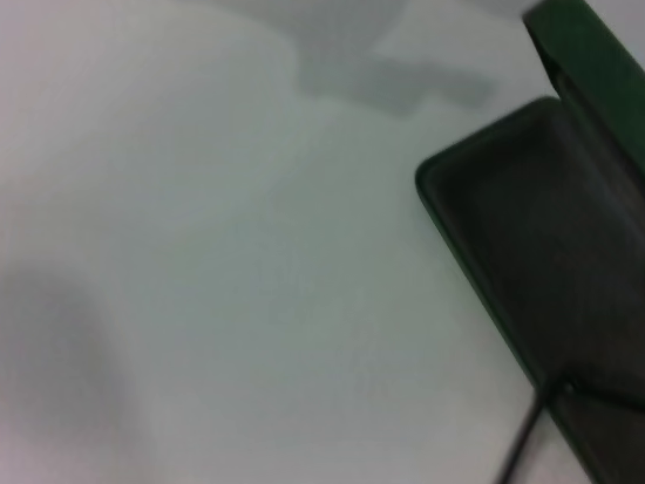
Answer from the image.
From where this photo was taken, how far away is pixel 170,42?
35.2 centimeters

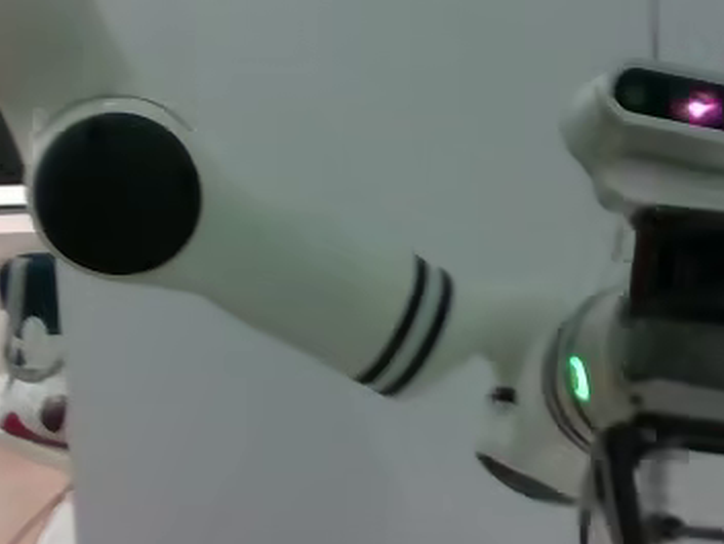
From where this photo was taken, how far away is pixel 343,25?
79.1 centimeters

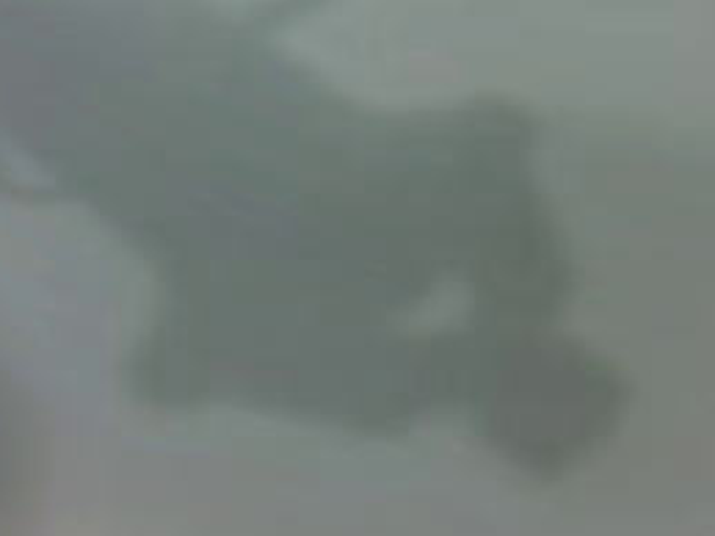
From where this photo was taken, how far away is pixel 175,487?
31.6 centimeters

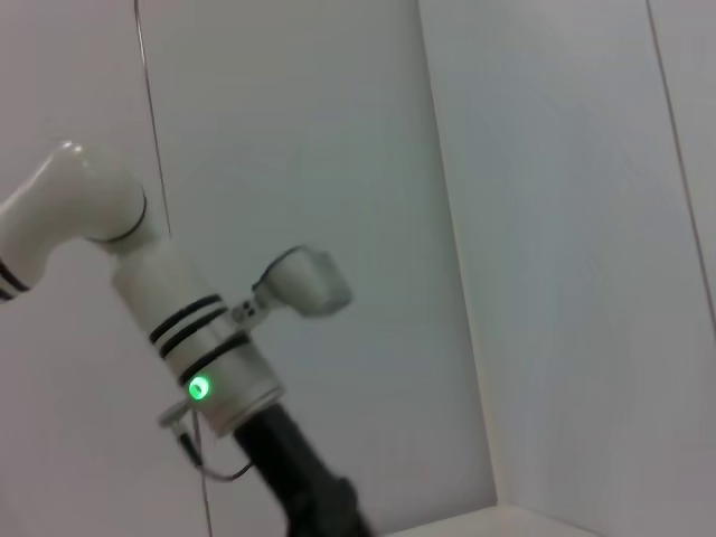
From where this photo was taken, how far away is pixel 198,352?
48.2 centimeters

